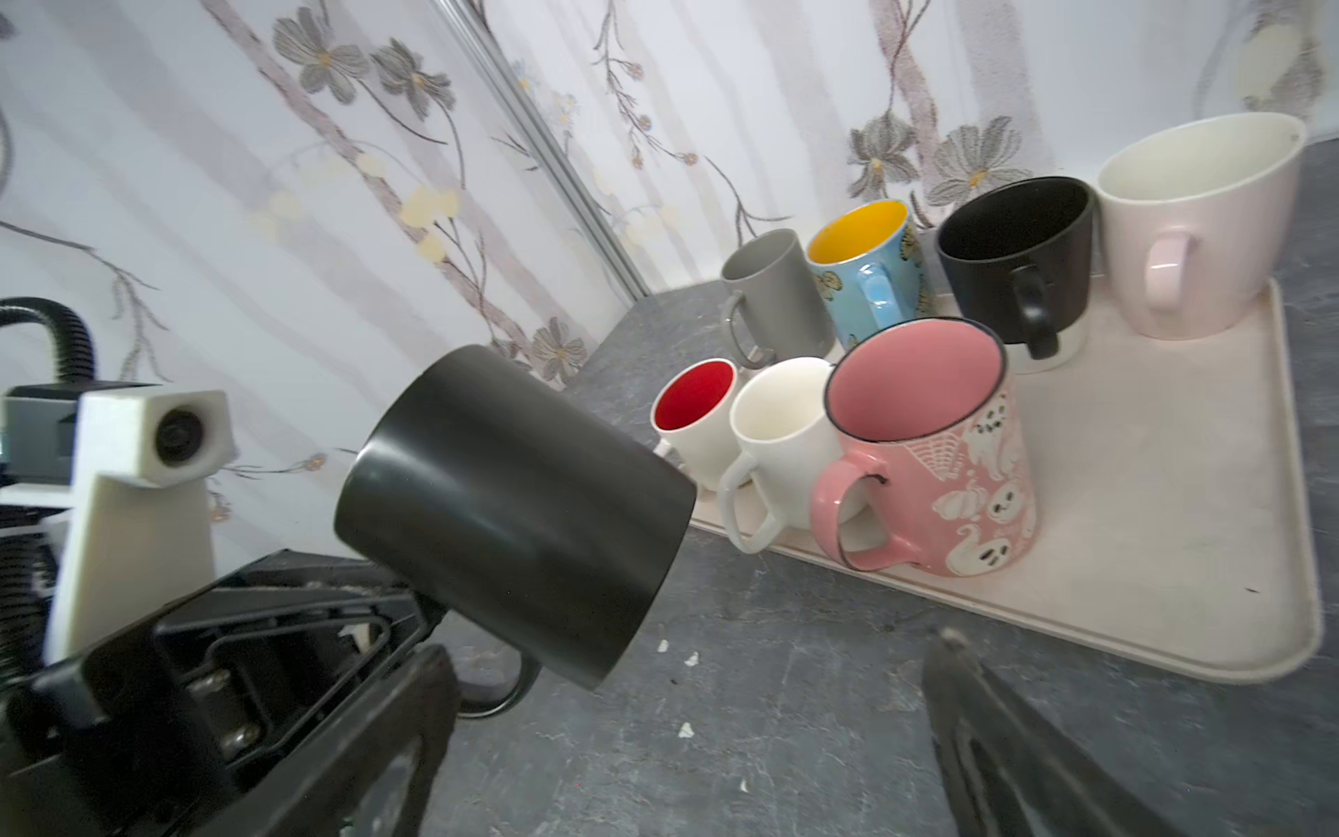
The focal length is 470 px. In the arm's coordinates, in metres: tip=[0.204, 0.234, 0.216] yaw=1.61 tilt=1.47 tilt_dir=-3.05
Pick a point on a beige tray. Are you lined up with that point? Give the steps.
Beige tray: at (1164, 570)
Spot straight below the gripper: below the image
Error right in the image ≈ 0.149 m
Error up in the image ≈ 0.095 m
Image right, in the arm's axes = (cos(yaw), sin(yaw)) = (cos(1.61), sin(1.61)) = (-0.039, 0.999)
Image up, in the arm's axes = (-sin(yaw), cos(yaw)) = (-0.999, -0.039)
Move = error right * image right + error up * image up = 0.149 * (-0.039, 0.999) + 0.095 * (-0.999, -0.039) = (-0.101, 0.145) m
Target = tip + move = (0.204, 0.234) + (-0.101, 0.145) = (0.103, 0.379) m
Length of the move = sqrt((-0.101)^2 + 0.145^2) = 0.177 m
Lined up (within 0.02 m)? 0.177 >= 0.02, so no
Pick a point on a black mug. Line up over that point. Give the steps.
Black mug: at (1025, 268)
Spot straight below the gripper: below the image
Error right in the image ≈ 0.177 m
Error up in the image ≈ 0.225 m
Image right, in the arm's axes = (cos(yaw), sin(yaw)) = (cos(1.61), sin(1.61)) = (-0.039, 0.999)
Image up, in the arm's axes = (-sin(yaw), cos(yaw)) = (-0.999, -0.039)
Move = error right * image right + error up * image up = 0.177 * (-0.039, 0.999) + 0.225 * (-0.999, -0.039) = (-0.232, 0.168) m
Target = tip + move = (0.204, 0.234) + (-0.232, 0.168) = (-0.028, 0.402) m
Length of the move = sqrt((-0.232)^2 + 0.168^2) = 0.286 m
Already lined up (within 0.02 m)? 0.286 >= 0.02, so no
